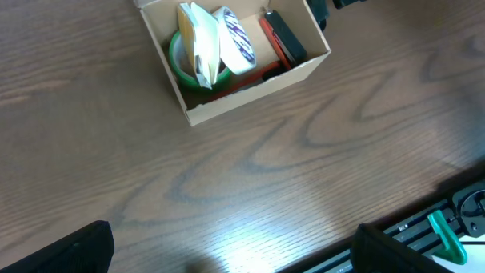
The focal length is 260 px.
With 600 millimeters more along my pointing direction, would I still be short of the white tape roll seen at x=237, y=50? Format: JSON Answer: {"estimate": false}
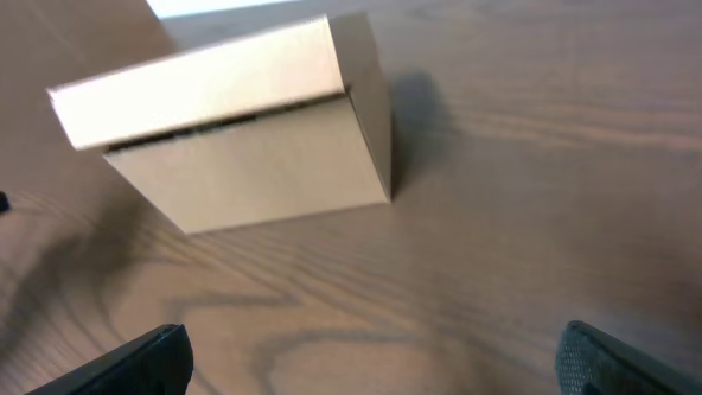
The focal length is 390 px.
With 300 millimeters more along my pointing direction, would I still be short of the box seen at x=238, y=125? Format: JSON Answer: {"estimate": false}
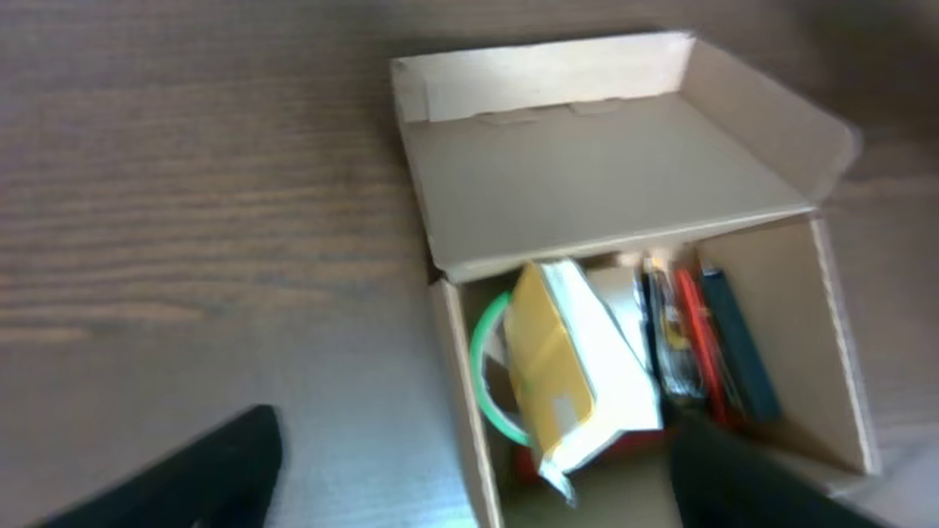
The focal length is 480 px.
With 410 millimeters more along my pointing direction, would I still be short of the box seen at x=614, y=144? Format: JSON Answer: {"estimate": false}
